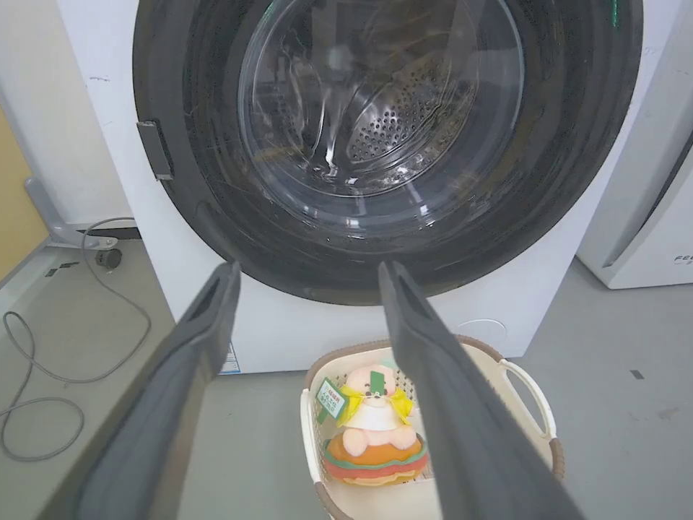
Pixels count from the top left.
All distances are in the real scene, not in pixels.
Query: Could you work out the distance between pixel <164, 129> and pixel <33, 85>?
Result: approx. 75 cm
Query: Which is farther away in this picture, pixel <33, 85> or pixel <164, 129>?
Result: pixel <33, 85>
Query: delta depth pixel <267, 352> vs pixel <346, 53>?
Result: approx. 24 cm
